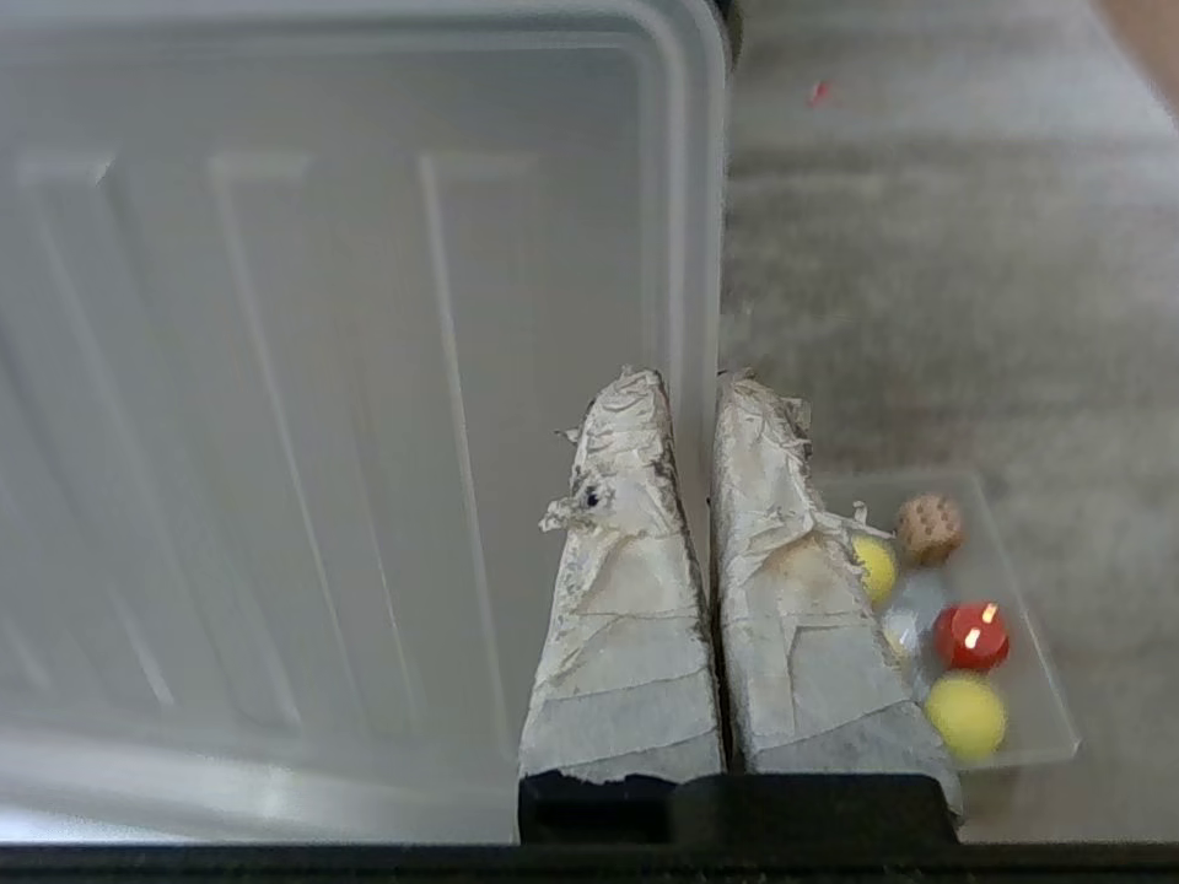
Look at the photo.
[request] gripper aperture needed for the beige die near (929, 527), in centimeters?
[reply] It measures about 6.0 centimeters.
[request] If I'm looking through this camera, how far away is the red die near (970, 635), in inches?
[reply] Approximately 27.0 inches.
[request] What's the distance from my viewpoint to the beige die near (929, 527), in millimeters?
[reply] Its depth is about 742 millimeters.
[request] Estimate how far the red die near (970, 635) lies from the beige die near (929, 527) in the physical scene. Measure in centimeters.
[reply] The distance is about 10.6 centimeters.
